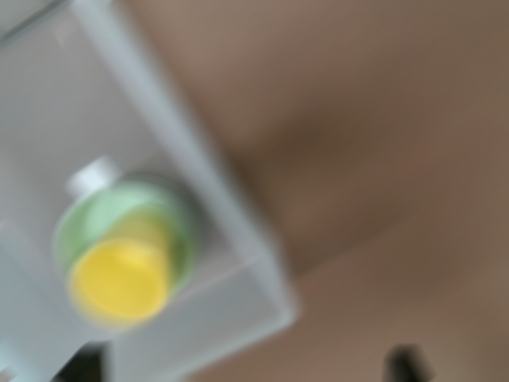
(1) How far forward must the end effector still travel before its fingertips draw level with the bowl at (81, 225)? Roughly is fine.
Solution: Looks like 28 centimeters.
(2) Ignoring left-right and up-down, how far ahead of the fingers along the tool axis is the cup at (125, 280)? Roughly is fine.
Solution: 22 centimeters in the pointing direction.
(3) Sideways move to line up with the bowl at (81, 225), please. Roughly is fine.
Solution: Just about 18 centimeters left.
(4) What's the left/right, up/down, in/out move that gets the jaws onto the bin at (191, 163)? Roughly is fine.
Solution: I'd say 5 centimeters left, 6 centimeters up and 18 centimeters forward.
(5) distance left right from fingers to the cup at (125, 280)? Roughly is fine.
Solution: I'd say 12 centimeters left.
